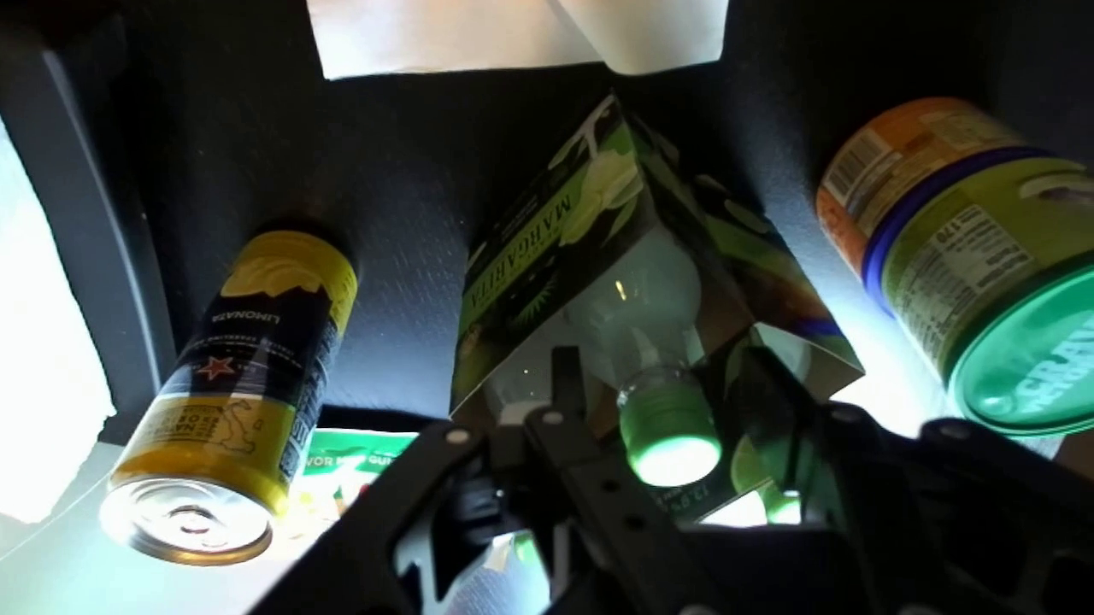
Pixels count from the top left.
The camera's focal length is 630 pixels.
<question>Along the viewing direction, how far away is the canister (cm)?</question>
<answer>22.3</answer>
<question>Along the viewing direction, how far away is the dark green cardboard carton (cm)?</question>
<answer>23.2</answer>
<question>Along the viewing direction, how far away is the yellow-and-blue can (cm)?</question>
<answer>23.2</answer>
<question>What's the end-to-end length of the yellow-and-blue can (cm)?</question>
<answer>14.5</answer>
